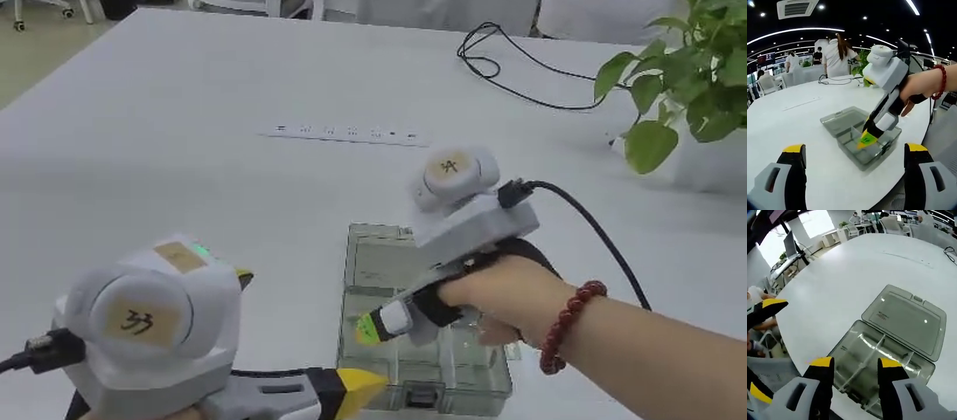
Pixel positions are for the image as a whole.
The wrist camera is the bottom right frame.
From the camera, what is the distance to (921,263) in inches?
10.34

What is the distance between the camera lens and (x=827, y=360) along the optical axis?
0.305ft

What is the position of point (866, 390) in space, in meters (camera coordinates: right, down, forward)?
(0.024, 0.138, 0.127)

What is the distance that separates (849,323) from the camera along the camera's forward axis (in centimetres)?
21.3

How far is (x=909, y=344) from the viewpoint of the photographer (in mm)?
127

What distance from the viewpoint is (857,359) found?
0.541 ft

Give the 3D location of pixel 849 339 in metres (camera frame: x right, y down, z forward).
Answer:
(-0.004, 0.044, 0.163)

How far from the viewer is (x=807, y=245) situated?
3078mm

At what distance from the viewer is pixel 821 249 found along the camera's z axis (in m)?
3.647

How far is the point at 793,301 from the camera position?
0.346 m

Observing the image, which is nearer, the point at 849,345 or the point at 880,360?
the point at 880,360

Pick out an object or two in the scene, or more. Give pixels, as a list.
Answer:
- long divider [867, 359]

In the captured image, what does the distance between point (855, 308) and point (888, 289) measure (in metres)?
0.092

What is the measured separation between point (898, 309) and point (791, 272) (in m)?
3.952

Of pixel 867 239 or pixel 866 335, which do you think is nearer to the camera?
pixel 866 335

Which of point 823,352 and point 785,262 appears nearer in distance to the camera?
point 823,352

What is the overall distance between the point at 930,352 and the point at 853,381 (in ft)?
0.492

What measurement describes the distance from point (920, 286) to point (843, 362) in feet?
0.934
